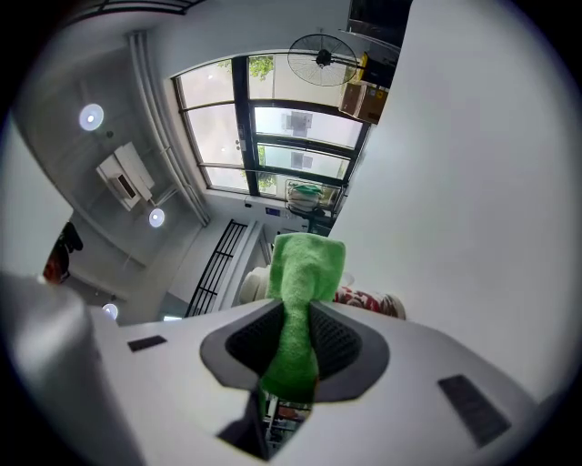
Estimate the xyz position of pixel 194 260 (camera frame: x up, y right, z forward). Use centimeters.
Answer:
(-91.7, -327.4, 376.4)

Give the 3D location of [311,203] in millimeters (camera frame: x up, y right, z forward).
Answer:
(694, 366, 3253)

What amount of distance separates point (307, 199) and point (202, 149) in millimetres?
3477

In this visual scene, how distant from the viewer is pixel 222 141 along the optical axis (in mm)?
2968

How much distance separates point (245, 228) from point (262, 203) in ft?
4.343

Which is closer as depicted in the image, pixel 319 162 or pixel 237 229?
pixel 319 162

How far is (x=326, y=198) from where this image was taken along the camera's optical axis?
3.779 meters

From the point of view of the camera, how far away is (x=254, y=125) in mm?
2495

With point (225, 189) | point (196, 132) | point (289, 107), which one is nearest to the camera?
point (289, 107)

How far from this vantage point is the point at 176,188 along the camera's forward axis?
295.8 centimetres

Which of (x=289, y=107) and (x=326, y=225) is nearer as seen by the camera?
(x=289, y=107)

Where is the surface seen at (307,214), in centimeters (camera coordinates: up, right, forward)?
(47.2, 30.6, 359.7)

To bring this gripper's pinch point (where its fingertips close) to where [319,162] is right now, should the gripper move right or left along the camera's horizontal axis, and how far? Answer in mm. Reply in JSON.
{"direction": "right", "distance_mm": 550}

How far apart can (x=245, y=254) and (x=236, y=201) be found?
167.8 cm

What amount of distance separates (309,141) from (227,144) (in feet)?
7.030

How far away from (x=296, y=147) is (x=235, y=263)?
345.2 cm

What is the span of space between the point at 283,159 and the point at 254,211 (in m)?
1.925

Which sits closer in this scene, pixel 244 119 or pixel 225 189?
pixel 244 119

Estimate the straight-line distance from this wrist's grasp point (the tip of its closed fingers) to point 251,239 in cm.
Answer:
448.8

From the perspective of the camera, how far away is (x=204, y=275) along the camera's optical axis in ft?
11.702

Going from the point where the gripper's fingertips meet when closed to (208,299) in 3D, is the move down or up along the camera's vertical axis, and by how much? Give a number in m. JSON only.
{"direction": "down", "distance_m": 1.880}

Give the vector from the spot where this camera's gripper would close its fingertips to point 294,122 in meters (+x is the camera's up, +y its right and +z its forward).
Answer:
(2.289, -0.036, 2.253)

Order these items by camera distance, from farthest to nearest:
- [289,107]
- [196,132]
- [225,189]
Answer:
[225,189], [196,132], [289,107]

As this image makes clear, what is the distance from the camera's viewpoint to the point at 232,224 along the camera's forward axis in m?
4.668

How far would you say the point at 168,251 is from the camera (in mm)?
3233

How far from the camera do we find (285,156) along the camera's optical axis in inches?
119.28

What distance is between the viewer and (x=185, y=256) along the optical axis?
3.780m
